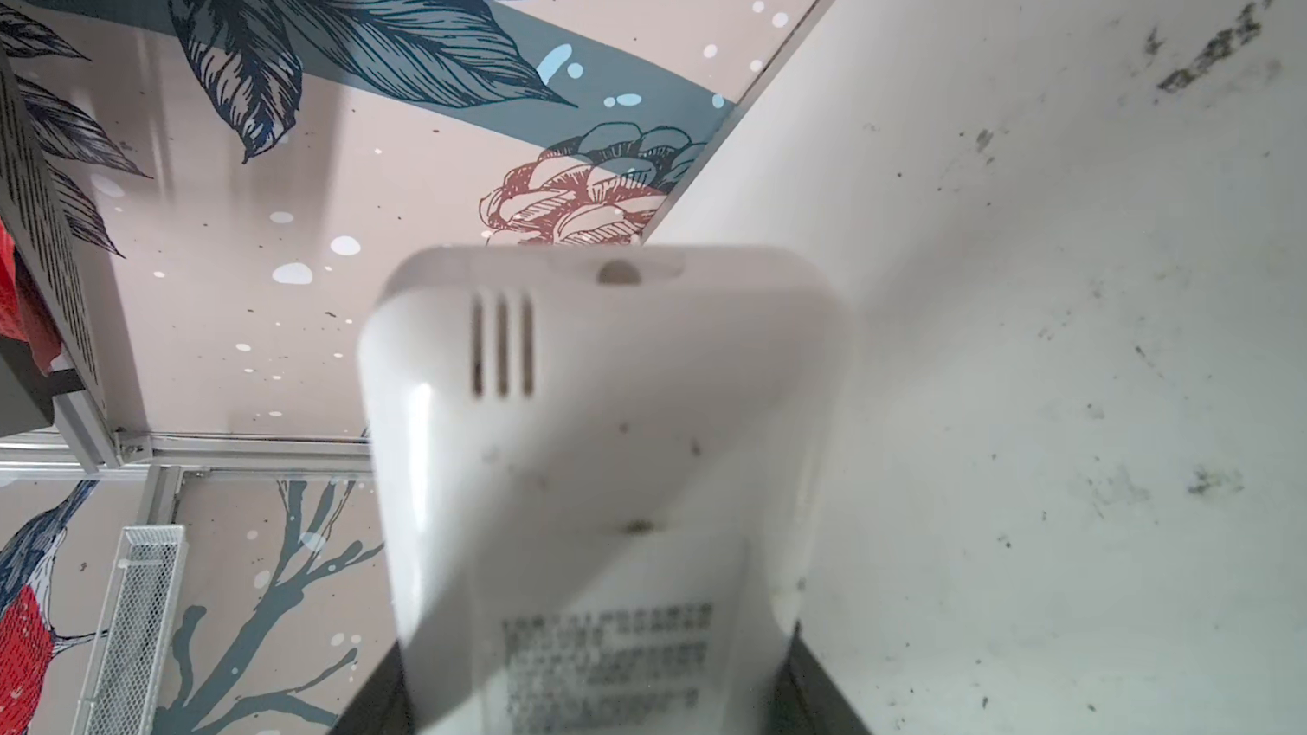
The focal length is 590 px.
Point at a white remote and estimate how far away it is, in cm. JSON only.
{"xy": [598, 462], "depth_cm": 6.2}
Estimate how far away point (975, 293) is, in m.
0.22
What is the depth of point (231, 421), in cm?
69.9
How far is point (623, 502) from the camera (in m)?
0.06
